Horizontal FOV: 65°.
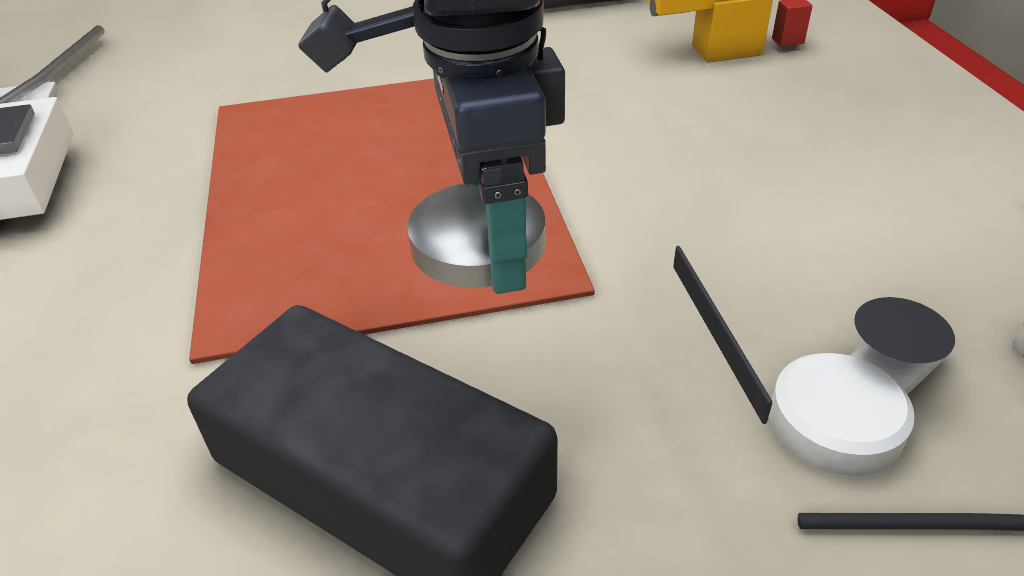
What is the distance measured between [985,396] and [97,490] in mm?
763

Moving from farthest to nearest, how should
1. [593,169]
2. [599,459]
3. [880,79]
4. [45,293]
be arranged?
[880,79] → [593,169] → [45,293] → [599,459]

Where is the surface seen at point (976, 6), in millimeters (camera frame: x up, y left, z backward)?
(833, -1374, -2384)

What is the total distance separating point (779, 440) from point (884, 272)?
0.870 feet

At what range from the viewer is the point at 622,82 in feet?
3.800

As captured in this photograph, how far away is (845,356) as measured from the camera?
2.302 feet

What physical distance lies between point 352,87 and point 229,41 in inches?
11.09

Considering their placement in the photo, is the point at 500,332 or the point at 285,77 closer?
the point at 500,332

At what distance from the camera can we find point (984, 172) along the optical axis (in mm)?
962

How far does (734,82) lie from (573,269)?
0.481 m

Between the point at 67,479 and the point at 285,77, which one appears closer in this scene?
the point at 67,479

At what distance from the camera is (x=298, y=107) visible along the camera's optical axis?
1118 mm

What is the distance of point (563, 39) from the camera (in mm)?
1270

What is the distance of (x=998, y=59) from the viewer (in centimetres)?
233.5

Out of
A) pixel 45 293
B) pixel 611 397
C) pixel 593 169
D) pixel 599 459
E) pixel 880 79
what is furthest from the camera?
pixel 880 79

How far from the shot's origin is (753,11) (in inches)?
45.45

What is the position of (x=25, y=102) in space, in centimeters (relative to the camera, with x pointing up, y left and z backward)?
(23.1, 60.6, -100.4)

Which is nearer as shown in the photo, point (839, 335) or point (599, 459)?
point (599, 459)

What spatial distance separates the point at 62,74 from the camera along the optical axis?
48.66 inches

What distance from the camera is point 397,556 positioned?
22.19 inches

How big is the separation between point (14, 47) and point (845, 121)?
50.70 inches

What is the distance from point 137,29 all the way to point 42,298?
2.251 feet

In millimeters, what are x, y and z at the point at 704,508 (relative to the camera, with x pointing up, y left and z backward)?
(-173, -151, -634)
